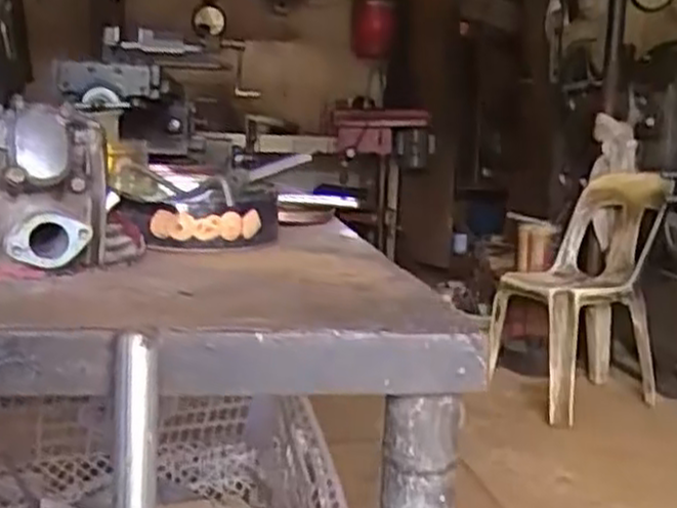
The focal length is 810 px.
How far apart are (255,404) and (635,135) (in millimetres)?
1957

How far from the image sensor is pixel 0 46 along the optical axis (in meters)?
2.283

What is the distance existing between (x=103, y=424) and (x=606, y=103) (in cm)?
211.6

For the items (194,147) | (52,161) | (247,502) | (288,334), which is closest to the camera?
(288,334)

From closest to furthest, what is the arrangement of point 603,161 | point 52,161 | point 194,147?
point 52,161
point 194,147
point 603,161

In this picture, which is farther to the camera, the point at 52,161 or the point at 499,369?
the point at 499,369

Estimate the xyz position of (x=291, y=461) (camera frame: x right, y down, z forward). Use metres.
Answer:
(-0.060, 0.263, 1.025)

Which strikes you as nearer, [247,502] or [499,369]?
[247,502]

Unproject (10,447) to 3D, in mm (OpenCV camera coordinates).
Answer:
(-413, 243, 1013)

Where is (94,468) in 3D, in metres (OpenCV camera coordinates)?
(-0.310, 0.273, 1.026)

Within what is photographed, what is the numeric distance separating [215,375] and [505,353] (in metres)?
2.491

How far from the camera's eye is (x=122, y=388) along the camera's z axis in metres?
0.420

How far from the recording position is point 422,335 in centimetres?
46.2

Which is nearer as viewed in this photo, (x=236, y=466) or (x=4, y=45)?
(x=236, y=466)

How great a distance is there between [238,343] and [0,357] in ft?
0.410

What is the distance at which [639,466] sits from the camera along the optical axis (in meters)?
1.925

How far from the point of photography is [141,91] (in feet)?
5.543

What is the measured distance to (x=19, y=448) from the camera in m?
1.015

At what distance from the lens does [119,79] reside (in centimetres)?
168.3

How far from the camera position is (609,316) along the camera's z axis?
2.661 meters

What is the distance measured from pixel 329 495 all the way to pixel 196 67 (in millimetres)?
1507

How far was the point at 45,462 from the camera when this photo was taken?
3.360 feet

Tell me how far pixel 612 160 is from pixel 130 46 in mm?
1544
